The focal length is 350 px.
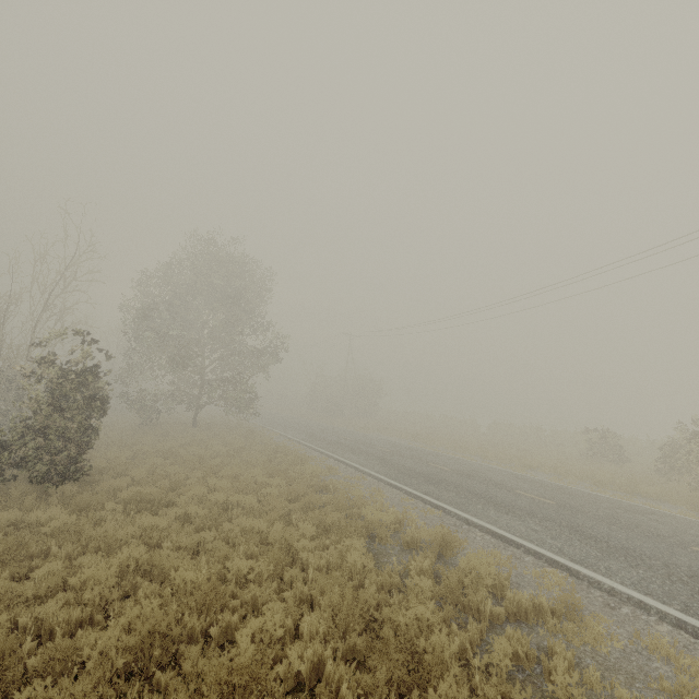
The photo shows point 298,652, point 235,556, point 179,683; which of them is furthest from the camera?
point 235,556

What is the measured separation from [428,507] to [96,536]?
860 centimetres

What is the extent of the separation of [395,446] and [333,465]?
712 cm

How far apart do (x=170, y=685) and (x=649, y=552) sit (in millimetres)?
9944

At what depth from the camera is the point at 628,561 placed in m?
7.63

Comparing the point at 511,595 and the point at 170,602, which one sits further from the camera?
the point at 511,595

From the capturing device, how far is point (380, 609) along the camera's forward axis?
19.4 feet

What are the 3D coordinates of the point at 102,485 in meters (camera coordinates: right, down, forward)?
(-7.49, 4.12, 10.59)

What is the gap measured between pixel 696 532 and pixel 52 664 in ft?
46.9

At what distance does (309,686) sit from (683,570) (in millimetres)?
8011

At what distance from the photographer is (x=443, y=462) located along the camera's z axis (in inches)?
707

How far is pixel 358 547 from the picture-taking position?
7.34 metres

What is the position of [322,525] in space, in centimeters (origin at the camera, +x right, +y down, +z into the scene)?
(-67, 443, 878)

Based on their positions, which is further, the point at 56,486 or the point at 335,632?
the point at 56,486

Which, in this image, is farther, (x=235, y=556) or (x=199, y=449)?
(x=199, y=449)

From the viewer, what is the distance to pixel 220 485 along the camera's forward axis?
1147 cm

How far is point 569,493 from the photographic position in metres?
13.3

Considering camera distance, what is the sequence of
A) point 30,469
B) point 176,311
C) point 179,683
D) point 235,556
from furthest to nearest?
1. point 176,311
2. point 30,469
3. point 235,556
4. point 179,683

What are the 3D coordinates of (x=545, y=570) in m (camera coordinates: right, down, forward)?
(4.11, 4.64, 7.33)

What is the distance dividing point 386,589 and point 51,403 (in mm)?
10357

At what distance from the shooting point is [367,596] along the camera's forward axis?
19.0ft

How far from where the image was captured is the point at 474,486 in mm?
13328
